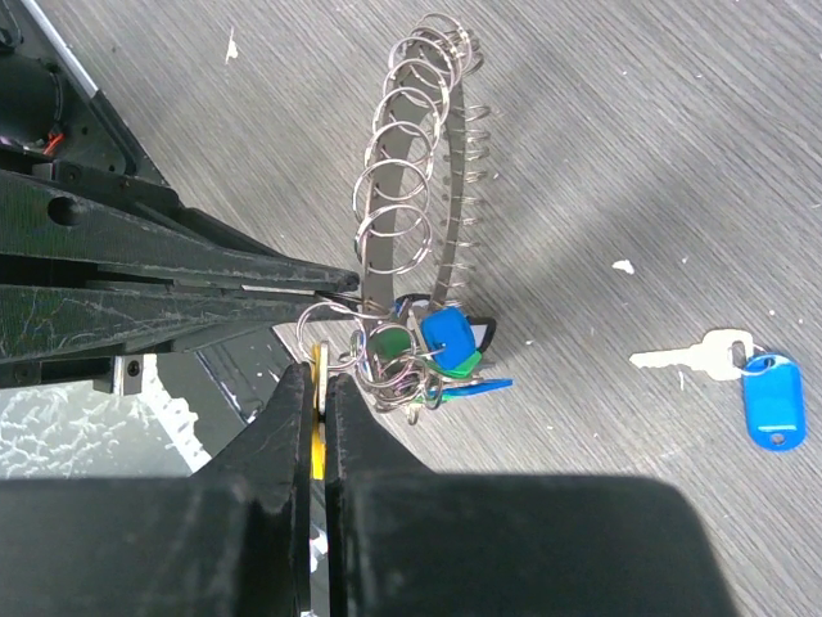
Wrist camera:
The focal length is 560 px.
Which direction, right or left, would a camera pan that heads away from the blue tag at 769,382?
left
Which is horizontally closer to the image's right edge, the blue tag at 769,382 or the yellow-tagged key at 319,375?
the blue tag
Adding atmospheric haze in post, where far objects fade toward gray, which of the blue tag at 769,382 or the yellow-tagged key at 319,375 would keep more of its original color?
the yellow-tagged key
